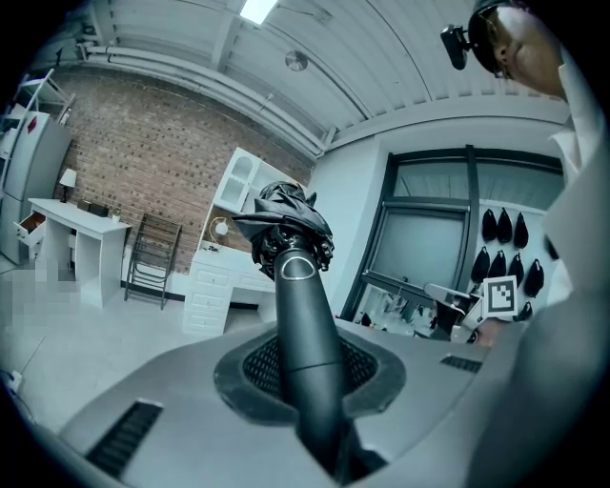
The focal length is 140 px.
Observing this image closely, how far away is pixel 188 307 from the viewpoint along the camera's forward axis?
100.3 cm

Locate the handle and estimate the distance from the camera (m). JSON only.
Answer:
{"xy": [303, 324], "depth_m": 0.081}

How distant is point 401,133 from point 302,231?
1.848 meters

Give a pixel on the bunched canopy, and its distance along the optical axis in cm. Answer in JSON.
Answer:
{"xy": [286, 222], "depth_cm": 11.9}

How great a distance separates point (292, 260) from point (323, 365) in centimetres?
7.2

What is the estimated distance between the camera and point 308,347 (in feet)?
0.234

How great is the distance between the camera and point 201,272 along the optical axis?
1037 mm

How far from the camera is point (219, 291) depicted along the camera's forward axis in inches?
45.04

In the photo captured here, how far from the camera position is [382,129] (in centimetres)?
125.3

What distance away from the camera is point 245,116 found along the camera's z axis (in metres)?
1.469

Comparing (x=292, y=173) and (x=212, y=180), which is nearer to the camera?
(x=212, y=180)

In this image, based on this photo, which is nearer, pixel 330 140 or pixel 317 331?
pixel 317 331

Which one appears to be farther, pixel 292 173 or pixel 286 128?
pixel 292 173

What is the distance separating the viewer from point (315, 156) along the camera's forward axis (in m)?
2.019

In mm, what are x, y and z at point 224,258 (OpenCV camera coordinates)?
(-841, 137, 1375)

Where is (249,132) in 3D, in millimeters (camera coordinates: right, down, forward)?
(-751, -1524, 1557)

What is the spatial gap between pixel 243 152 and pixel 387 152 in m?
1.670

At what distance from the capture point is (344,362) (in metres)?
0.071

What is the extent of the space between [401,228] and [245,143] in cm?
212.8
